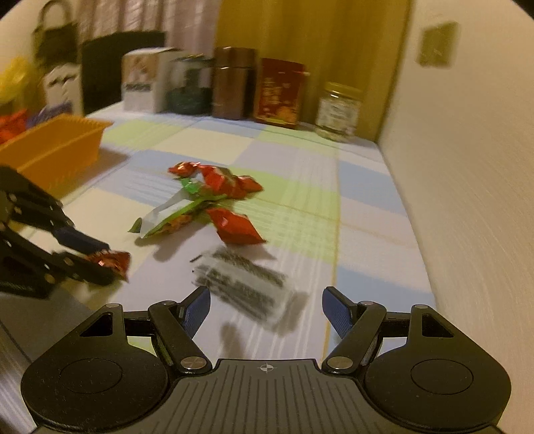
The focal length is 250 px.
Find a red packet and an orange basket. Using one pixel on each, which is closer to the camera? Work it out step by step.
Red packet: at (234, 228), depth ~ 23.1 cm
Orange basket: at (58, 148), depth ~ 25.6 cm
Comparison: 23.1 < 25.6
Answer: red packet
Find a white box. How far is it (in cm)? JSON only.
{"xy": [145, 66], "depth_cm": 50.5}
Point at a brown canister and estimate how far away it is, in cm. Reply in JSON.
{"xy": [234, 75], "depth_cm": 52.3}
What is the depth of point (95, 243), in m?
0.19
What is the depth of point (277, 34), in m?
0.51
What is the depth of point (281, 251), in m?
0.25
